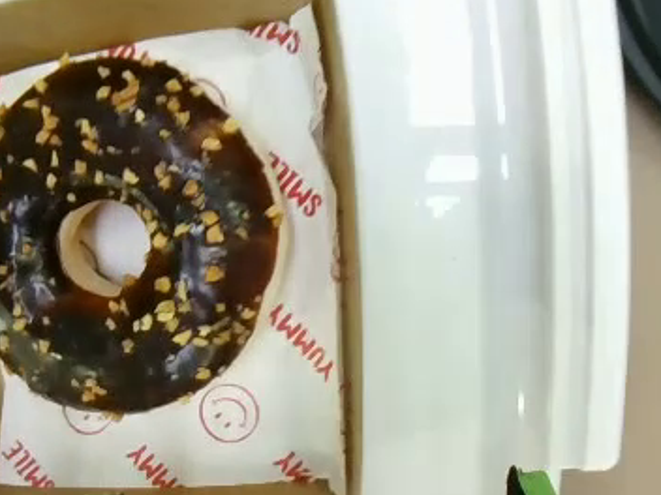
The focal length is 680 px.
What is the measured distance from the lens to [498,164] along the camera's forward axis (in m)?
0.178

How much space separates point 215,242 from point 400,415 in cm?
7.8

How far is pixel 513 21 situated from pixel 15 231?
13.9 centimetres

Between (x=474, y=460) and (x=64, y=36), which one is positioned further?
(x=474, y=460)

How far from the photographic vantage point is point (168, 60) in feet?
0.588

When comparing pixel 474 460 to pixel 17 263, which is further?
pixel 474 460

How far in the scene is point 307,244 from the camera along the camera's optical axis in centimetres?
18.4

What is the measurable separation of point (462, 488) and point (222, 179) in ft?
0.379

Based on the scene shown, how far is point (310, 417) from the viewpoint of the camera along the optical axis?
191 mm

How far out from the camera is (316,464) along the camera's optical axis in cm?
19.2

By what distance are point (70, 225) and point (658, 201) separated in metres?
0.162

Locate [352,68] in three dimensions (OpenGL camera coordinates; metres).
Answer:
(0.006, 0.048, -0.178)

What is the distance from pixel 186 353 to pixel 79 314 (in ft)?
0.097

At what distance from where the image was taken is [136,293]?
0.159 meters

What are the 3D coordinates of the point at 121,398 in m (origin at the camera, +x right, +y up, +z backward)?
(-0.052, -0.038, -0.161)

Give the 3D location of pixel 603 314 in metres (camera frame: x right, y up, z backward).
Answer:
(0.068, -0.016, -0.160)

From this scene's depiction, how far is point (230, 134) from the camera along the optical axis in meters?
0.158

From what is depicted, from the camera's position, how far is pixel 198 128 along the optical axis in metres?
0.155

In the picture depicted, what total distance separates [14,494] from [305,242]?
120 mm

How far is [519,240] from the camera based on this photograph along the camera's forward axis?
181 mm
